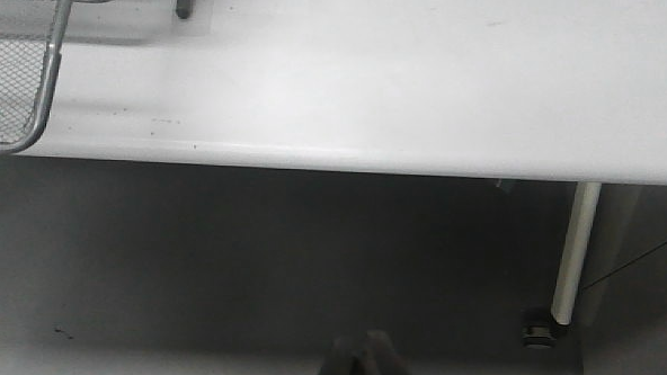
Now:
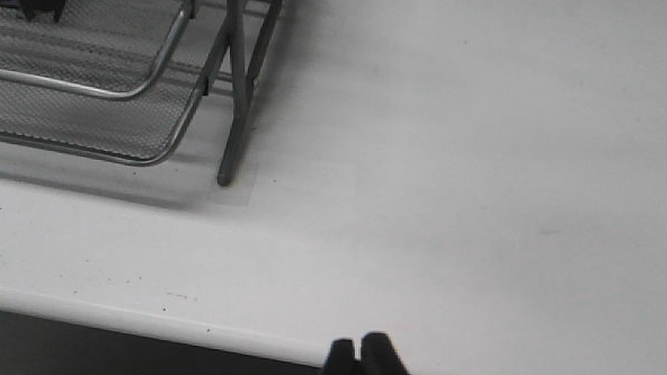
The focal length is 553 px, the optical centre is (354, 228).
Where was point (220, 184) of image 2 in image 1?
[180, 16]
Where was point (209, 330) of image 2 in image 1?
[195, 147]
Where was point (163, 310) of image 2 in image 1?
[152, 135]
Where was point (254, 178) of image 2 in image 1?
[211, 7]
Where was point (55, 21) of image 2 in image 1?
out of view
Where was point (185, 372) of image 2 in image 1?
[193, 240]
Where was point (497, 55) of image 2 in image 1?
out of view
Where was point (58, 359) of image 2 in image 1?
[72, 244]
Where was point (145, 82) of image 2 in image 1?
out of view
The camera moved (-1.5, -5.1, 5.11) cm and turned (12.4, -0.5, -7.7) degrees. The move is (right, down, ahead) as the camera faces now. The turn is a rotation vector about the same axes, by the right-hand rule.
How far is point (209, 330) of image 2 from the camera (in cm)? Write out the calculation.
Match in image 1: (195, 147)
Lens distortion: small
Corrected for the turn = (195, 147) rotated by (-12.4, 0.5, 7.7) degrees = (206, 247)
Disparity in y = 247 - 330 = -83 px
Pixels from centre = 247 - 228 = 19 px
Depth = (focal length * move down - pixels from centre * move ahead) / disparity = (553 * (-5.1) - 19 * 5.11) / (-83) = (-2820.3 - 97.09) / (-83) = -2917.39 / (-83) = 35.1 cm
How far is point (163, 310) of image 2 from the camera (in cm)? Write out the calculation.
Match in image 1: (152, 135)
Lens distortion: small
Corrected for the turn = (152, 135) rotated by (-12.4, 0.5, 7.7) degrees = (167, 230)
Disparity in y = 230 - 310 = -80 px
Pixels from centre = 230 - 228 = 2 px
Depth = (focal length * move down - pixels from centre * move ahead) / disparity = (553 * (-5.1) - 2 * 5.11) / (-80) = (-2820.3 - 10.22) / (-80) = -2830.52 / (-80) = 35.4 cm
